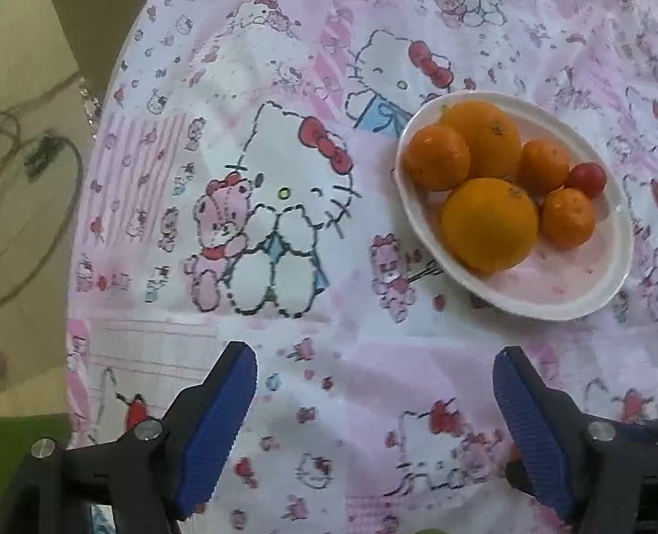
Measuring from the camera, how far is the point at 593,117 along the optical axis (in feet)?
1.040

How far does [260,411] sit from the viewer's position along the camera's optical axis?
0.607 feet

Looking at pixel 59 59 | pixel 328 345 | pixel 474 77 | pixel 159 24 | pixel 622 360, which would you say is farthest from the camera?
pixel 59 59

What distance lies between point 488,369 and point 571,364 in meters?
0.066

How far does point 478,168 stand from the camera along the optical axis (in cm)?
24.7

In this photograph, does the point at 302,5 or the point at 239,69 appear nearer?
the point at 239,69

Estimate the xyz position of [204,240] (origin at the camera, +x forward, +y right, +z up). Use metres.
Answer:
(0.222, -0.072, 0.015)

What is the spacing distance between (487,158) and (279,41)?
7.34 inches

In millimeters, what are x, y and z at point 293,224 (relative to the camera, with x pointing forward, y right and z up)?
(217, -20, 23)

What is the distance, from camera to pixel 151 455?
70mm

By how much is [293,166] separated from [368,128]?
0.254 ft

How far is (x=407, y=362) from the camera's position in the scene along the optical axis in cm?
21.2

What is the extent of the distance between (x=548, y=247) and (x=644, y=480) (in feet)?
0.790

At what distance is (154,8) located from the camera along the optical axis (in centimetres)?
26.3

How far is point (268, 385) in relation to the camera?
7.46 inches

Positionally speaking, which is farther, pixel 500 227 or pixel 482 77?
pixel 482 77

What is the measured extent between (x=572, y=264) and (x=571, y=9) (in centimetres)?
40.1

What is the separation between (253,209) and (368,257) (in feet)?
0.234

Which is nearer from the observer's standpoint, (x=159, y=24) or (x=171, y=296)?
(x=171, y=296)

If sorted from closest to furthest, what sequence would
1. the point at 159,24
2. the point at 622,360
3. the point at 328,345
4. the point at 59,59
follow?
the point at 328,345 < the point at 622,360 < the point at 159,24 < the point at 59,59

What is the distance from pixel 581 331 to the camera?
234mm

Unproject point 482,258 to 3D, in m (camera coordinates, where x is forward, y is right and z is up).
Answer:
(0.221, 0.090, 0.005)

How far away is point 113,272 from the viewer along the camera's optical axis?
9.50 inches
